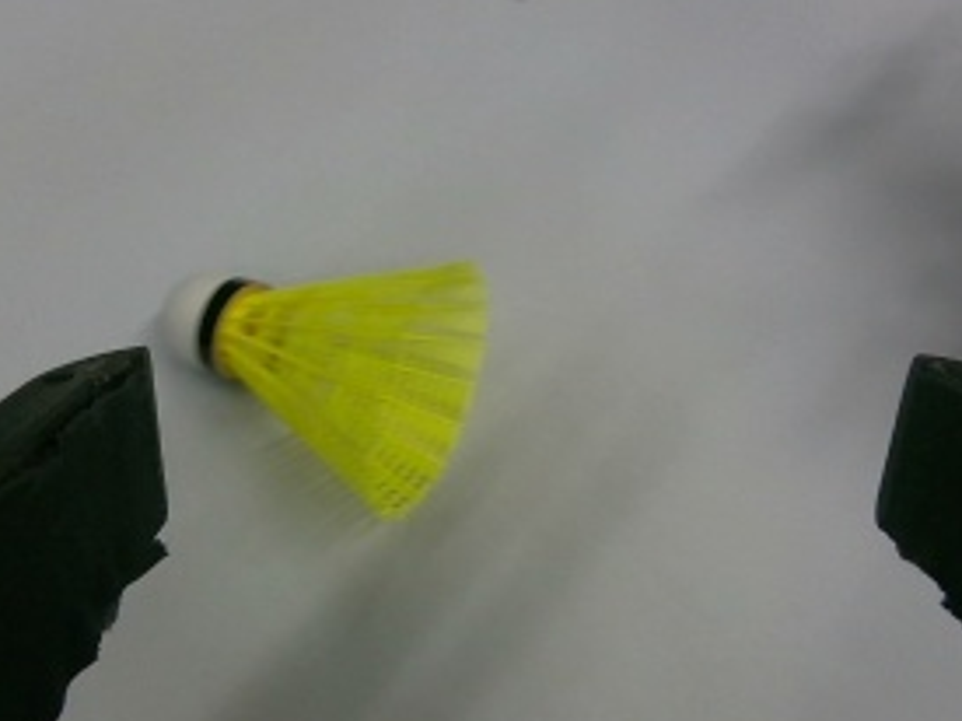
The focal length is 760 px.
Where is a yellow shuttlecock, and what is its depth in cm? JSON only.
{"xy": [348, 369], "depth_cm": 17.8}
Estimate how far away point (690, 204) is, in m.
0.258
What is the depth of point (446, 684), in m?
0.185
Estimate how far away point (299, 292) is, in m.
0.188
